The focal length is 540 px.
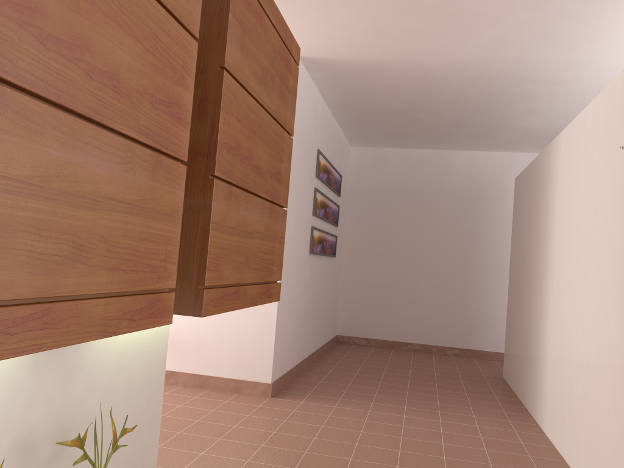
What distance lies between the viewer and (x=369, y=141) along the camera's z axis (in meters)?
6.56

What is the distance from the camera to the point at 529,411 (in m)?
4.03

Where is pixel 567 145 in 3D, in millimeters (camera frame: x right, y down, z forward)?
(1638, -569, 3470)

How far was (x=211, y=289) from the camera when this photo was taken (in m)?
1.69

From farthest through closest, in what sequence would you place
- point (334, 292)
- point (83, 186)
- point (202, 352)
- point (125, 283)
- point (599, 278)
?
point (334, 292) > point (202, 352) > point (599, 278) > point (125, 283) > point (83, 186)

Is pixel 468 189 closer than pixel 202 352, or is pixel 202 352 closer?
pixel 202 352

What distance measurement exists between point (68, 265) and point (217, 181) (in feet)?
2.40

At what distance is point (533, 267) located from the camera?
4261mm

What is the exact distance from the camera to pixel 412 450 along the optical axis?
9.78 ft

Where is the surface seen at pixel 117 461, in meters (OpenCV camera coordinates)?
(-0.69, 0.81, 1.91)

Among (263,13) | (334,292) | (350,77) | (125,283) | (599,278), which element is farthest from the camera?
(334,292)

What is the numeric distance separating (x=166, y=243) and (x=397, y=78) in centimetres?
336

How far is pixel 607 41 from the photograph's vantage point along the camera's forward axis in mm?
3351

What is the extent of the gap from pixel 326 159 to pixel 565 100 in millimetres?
2148

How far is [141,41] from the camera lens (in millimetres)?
1195

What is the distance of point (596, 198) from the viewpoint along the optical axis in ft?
9.11

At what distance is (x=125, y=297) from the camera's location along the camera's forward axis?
120 cm

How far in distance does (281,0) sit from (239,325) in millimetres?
2210

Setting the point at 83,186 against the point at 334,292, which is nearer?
the point at 83,186

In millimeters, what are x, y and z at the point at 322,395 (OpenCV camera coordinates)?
(80, 1211, 4060)

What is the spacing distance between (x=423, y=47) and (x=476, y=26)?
440 mm

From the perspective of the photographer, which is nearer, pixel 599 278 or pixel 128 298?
pixel 128 298

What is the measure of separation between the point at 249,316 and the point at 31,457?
2.48 meters
